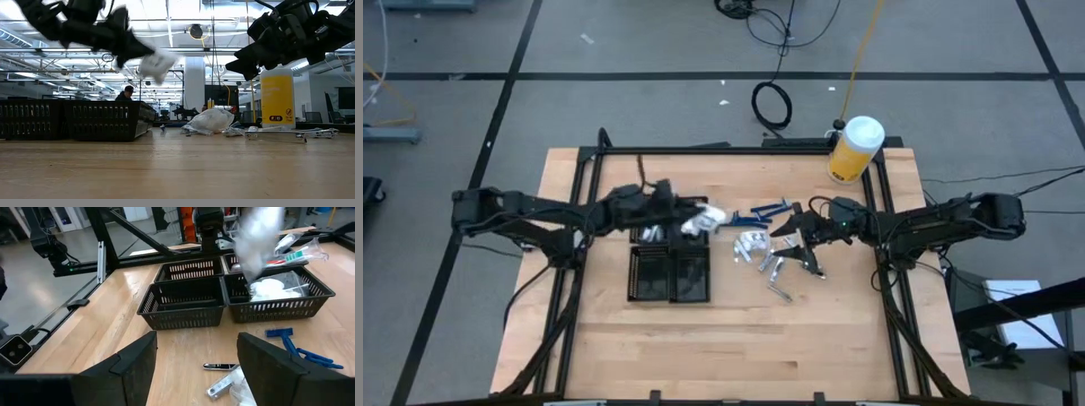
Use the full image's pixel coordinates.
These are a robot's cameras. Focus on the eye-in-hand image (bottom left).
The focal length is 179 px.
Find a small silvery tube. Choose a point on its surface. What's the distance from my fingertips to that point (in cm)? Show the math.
Where the fingertips would meet: pixel (195, 337), depth ≈ 10.9 cm
Small silvery tube: pixel (220, 367), depth ≈ 25.6 cm
Forward = object depth - fingertip depth = 25.6 - 10.9 = 14.7 cm
Right of the fingertips ≈ 5.0 cm
Down from the fingertips ≈ 6.9 cm
Straight-line distance = sqrt(forward^2 + right^2 + down^2) = sqrt(14.7^2 + 5.0^2 + 6.9^2) = 17.0 cm
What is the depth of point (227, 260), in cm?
45.6
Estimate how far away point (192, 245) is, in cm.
71.1
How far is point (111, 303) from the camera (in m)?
0.475
